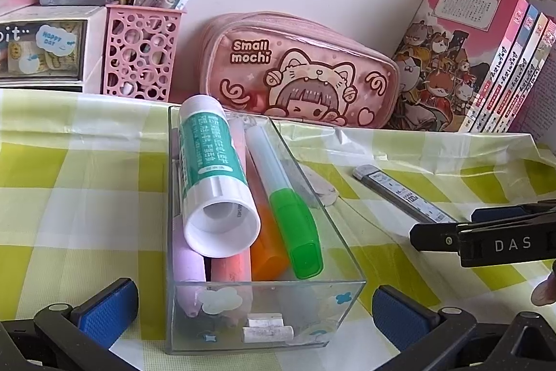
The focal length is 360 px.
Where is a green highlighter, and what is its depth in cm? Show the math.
Location: (297, 228)
Edge pixels: (270, 206), (299, 195)
Size in pixels = √((299 - 270)² + (206 - 195)²) = 31 px
True size ≈ 1.5 cm
Depth = focal length × true size / size in pixels = 360 × 1.5 / 31 = 17.4 cm
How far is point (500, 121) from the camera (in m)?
0.342
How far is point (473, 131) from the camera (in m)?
0.345
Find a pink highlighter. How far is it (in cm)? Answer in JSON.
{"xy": [235, 267], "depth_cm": 14.8}
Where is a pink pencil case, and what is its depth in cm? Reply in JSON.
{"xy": [271, 63], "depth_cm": 33.2}
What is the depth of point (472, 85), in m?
0.324
